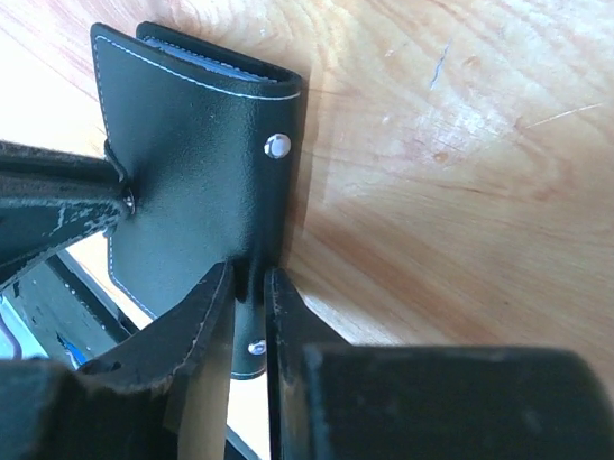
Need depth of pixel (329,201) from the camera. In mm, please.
128
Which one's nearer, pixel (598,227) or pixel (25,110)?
pixel (598,227)
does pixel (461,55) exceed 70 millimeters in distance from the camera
Yes.
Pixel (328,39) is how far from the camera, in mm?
110
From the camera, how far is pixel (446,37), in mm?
93
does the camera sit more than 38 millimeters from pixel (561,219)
Yes.
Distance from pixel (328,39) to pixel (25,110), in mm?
212
